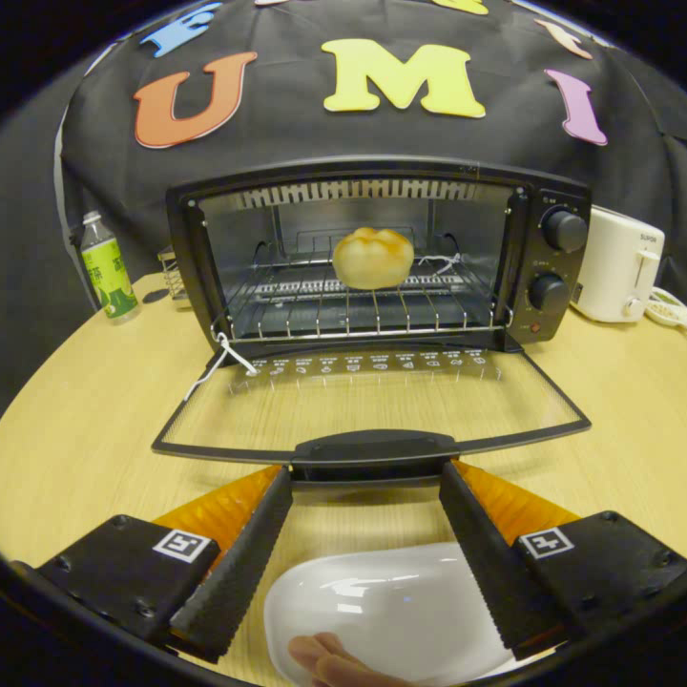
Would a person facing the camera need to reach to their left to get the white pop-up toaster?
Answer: yes
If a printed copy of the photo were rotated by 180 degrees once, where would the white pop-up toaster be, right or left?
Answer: left
